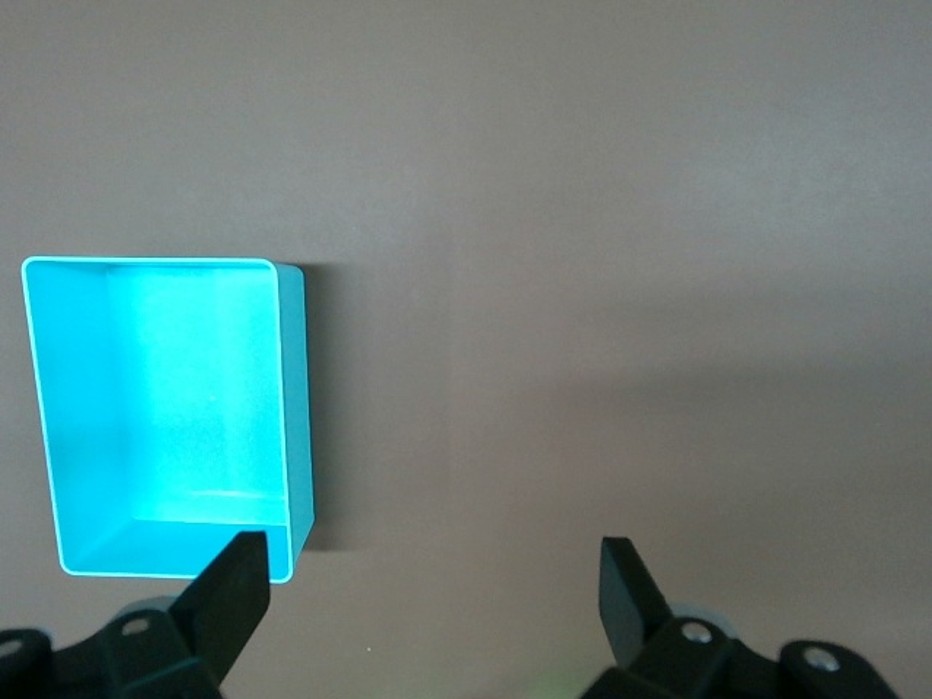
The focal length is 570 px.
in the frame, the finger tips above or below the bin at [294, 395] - below
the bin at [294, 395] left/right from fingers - left by 17.1 cm
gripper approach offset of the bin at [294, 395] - 41.6 cm
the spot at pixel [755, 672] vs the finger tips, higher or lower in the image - lower
